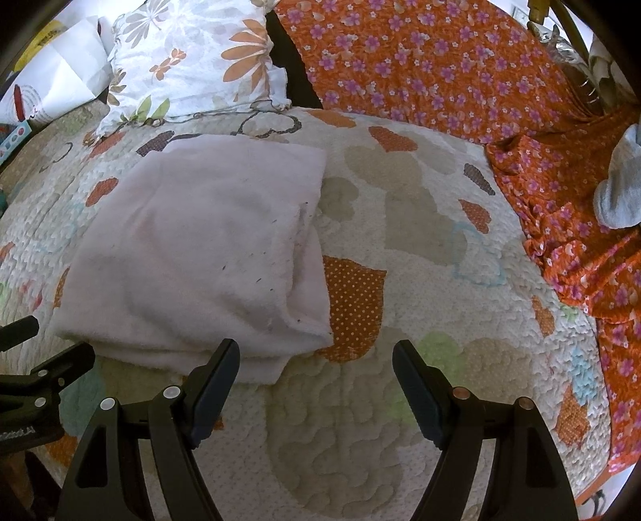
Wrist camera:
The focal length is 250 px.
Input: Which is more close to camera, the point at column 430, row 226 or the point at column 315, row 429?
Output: The point at column 315, row 429.
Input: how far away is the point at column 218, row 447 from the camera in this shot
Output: 4.7 inches.
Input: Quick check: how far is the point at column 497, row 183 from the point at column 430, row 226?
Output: 10.4 inches.
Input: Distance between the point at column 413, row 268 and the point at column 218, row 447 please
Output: 8.7 inches.
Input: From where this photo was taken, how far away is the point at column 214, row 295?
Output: 5.2 inches.
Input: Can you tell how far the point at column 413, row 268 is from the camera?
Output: 8.9 inches.
